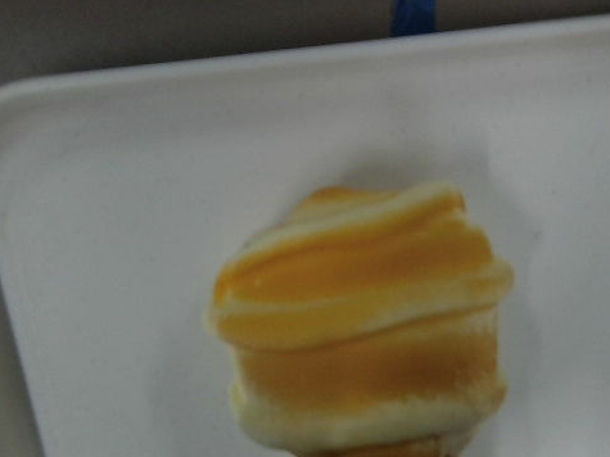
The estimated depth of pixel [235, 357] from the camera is 5.0 inches.
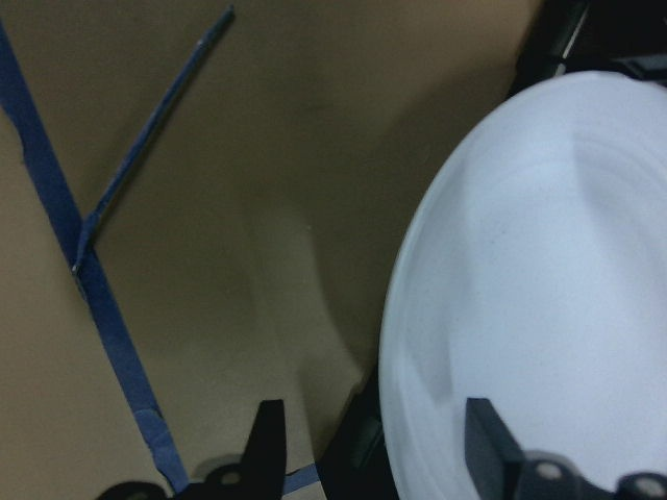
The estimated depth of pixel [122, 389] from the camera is 7.3 inches.
